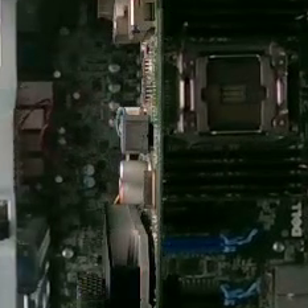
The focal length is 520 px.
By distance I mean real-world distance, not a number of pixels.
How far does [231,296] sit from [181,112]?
0.14 m

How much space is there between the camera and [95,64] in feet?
1.30

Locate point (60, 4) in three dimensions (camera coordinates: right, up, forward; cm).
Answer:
(-7.2, 11.4, 39.0)

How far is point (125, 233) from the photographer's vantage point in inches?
5.71

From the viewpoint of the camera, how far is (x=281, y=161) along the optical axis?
415 mm

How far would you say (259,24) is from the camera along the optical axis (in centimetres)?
40.8

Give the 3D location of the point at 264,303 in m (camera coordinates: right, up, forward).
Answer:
(0.087, -0.118, 0.423)

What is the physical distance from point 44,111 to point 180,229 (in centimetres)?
13.9

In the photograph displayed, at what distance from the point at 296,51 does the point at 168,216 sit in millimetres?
163

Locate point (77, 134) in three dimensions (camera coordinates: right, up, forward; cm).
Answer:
(-5.9, 1.5, 39.6)

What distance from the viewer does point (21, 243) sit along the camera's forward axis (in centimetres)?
29.2

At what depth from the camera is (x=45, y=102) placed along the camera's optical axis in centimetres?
36.6

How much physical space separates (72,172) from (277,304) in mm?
191

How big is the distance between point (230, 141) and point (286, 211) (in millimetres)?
72

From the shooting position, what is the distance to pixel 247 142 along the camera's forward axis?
0.41 m

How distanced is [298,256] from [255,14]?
193 millimetres

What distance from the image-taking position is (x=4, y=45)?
10.13 inches

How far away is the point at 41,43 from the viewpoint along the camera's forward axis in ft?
1.28
